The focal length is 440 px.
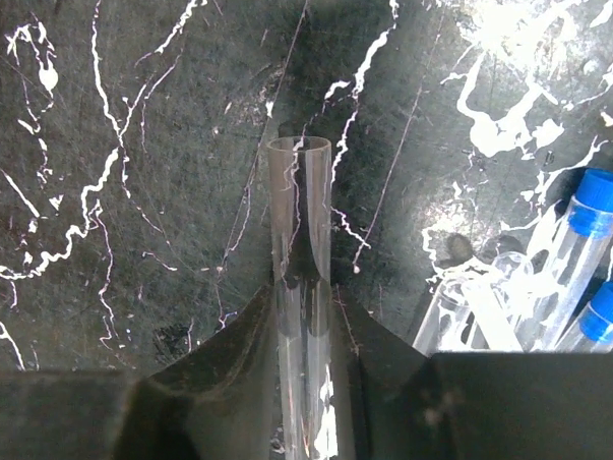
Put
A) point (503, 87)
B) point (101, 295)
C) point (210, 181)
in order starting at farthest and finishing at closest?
point (101, 295), point (210, 181), point (503, 87)

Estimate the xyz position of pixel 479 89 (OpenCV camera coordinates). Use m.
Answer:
(0.047, -0.039, 0.120)

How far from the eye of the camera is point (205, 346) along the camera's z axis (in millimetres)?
92

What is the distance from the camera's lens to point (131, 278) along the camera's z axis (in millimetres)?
163

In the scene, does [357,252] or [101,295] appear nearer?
[357,252]

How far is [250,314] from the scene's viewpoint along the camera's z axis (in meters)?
0.112

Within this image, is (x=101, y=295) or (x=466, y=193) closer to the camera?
(x=466, y=193)

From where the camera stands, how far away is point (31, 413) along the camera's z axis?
0.032 m

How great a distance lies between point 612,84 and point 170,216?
5.36 inches

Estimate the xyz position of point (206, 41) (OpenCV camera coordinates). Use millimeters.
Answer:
(-28, -53, 124)

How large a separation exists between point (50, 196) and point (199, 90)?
0.068 m

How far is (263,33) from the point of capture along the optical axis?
122mm

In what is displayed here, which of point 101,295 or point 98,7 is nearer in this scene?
point 98,7

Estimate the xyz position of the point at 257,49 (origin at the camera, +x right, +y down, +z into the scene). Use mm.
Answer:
(-14, -50, 124)

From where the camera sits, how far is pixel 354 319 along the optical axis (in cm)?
10.6

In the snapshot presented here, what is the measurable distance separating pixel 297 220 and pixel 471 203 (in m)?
0.054

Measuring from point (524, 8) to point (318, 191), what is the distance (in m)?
0.073

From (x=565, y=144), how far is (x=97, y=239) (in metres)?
0.154

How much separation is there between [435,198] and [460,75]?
0.036 metres

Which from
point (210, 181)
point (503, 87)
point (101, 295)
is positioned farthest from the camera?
point (101, 295)

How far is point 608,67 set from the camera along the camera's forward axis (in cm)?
11.4

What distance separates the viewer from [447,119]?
12.5 cm

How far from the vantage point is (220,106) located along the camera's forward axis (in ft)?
0.432
